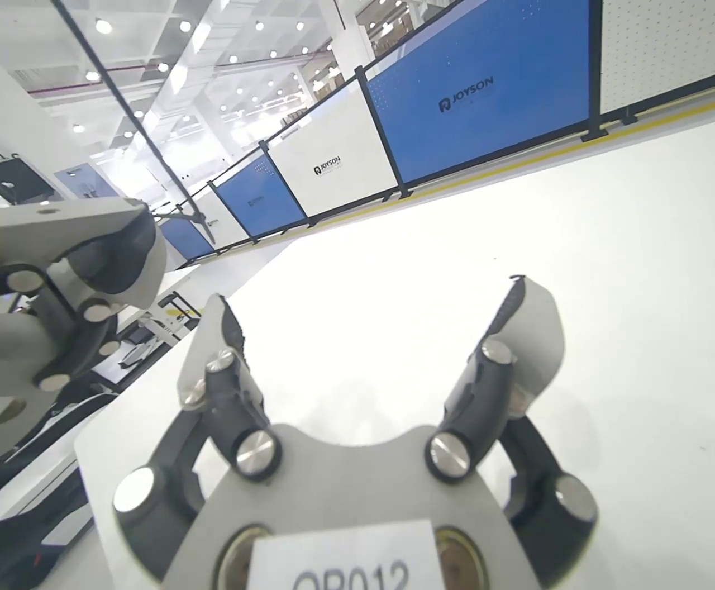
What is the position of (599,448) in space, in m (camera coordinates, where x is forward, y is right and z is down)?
(0.127, 0.121, 0.084)

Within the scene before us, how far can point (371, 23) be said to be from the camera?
248.26 inches

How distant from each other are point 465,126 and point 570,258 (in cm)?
224.8

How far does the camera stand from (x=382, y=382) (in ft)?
0.712

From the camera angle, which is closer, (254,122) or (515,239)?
(515,239)

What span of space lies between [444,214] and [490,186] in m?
0.089

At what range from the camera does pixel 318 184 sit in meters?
2.854

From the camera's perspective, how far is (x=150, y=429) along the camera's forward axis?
31.1 cm

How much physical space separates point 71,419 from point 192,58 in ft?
23.848

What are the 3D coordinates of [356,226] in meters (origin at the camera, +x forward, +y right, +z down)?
(0.566, -0.007, -0.126)

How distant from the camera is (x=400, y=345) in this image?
9.52 inches

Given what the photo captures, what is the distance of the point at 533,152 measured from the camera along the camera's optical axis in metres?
1.877

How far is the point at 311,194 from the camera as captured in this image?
2.990 meters

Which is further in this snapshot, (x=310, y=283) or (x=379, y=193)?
(x=379, y=193)

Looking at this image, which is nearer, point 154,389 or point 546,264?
point 546,264

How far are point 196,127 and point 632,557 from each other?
8.358 m

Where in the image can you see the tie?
(134, 116)

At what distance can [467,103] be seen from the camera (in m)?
1.910
